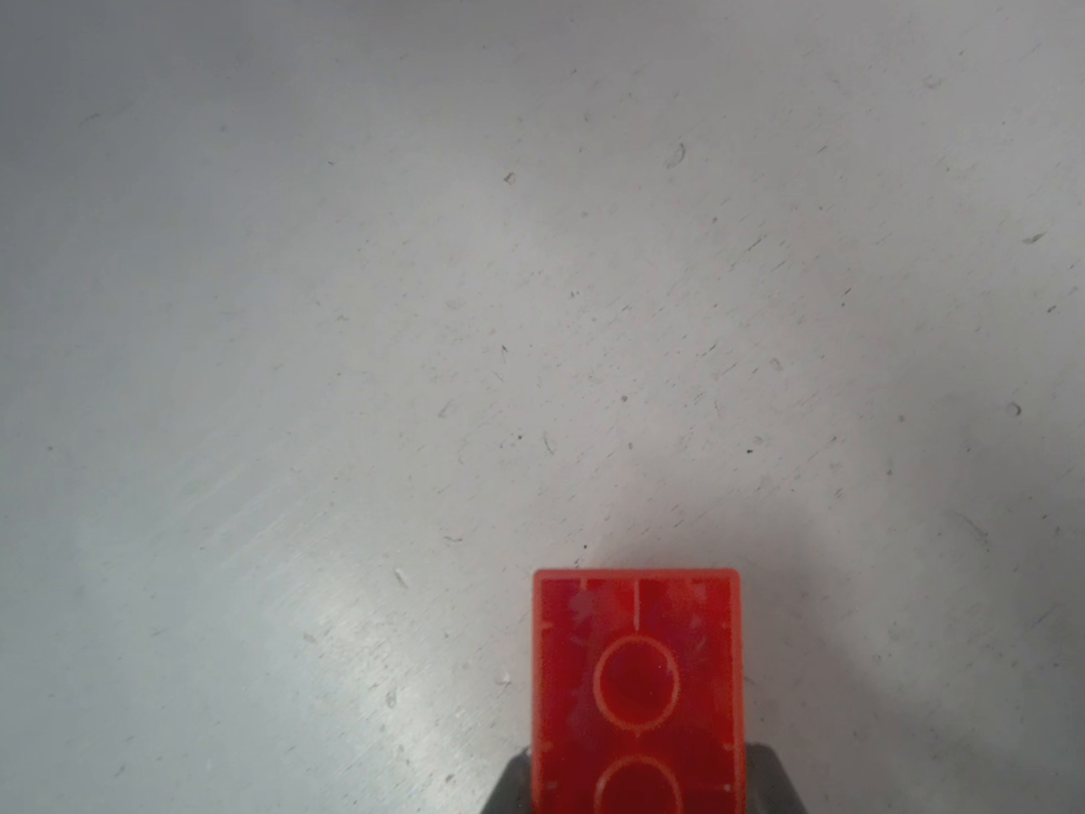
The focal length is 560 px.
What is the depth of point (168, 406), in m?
0.144
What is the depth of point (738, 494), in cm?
13.6
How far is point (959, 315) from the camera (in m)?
0.144
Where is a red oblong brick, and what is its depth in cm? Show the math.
Location: (635, 714)
Opposite edges: (532, 753), (744, 753)
Size in the image = 744 - 532 = 212 px
Actual size: about 2.9 cm
Distance = focal length * actual size / size in the image = 560 * 2.9 / 212 = 7.7 cm
